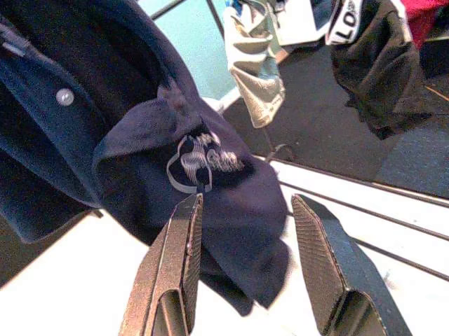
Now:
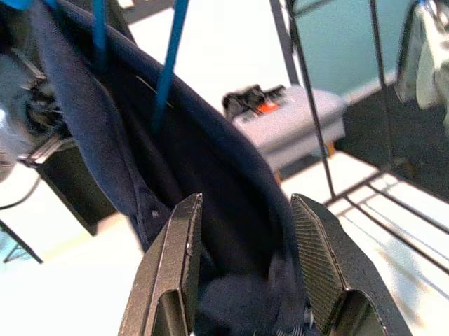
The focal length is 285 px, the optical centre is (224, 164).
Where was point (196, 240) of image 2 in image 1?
on the gripper
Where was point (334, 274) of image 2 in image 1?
on the gripper
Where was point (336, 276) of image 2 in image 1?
on the gripper
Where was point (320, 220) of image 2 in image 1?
on the gripper
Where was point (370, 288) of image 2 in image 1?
on the gripper
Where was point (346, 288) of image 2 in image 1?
on the gripper
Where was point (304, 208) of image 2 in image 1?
on the gripper
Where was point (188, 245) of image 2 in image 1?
on the gripper
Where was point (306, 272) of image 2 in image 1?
on the gripper
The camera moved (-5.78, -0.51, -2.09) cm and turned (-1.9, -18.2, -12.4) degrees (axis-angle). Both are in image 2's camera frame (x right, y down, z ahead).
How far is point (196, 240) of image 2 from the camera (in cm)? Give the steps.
Same point in image 1: it moves with the camera, so can't triangulate
Estimated depth ≈ 8.5 cm
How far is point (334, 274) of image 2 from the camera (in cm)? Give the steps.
Same point in image 1: it moves with the camera, so can't triangulate
Estimated depth ≈ 7.0 cm
